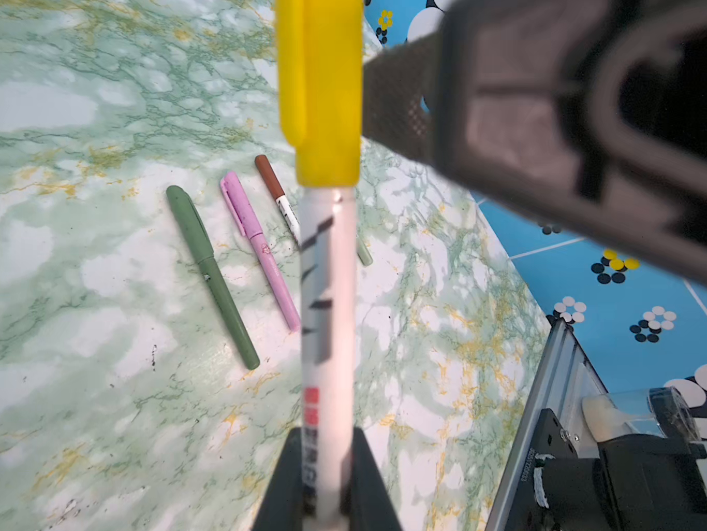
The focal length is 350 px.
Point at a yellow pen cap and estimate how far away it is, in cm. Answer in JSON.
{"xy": [327, 162], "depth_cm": 5.4}
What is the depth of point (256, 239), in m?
0.28
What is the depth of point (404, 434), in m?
0.31
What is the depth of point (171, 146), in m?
0.28
